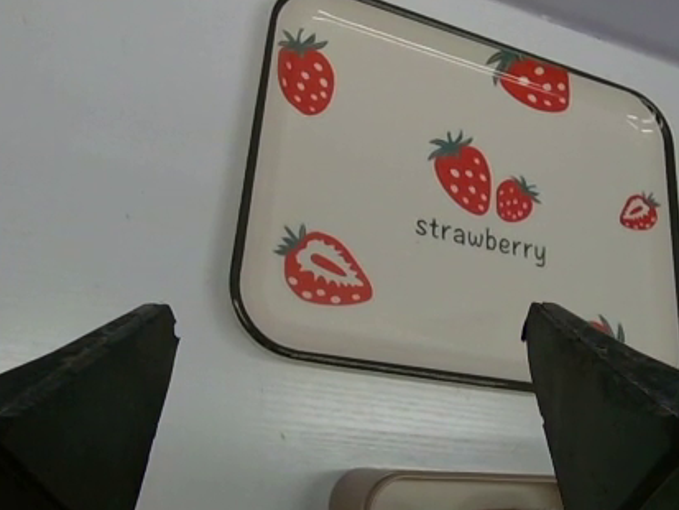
depth of the point at (533, 43)
I need it in cm.
=> 53
Where along the depth axis is the point at (464, 112), counting from the camera, in cm?
=> 48
What's the depth of the point at (609, 117) in this frame, in cm?
=> 53
is the camera less than 27 cm away from the point at (142, 0)
(Y/N)
=> N
quick check: the point at (517, 364) or the point at (112, 287) closer to cam?
=> point at (112, 287)
Now find how far the point at (142, 0) is from the point at (517, 364). I need it in cm.
=> 35
Taking depth into account, what's the distance between the point at (609, 117) and the point at (533, 43), in cm?
=> 9
How far would I have to move to get from the point at (112, 287) to the point at (464, 112) in a straight line, in cm?
=> 28
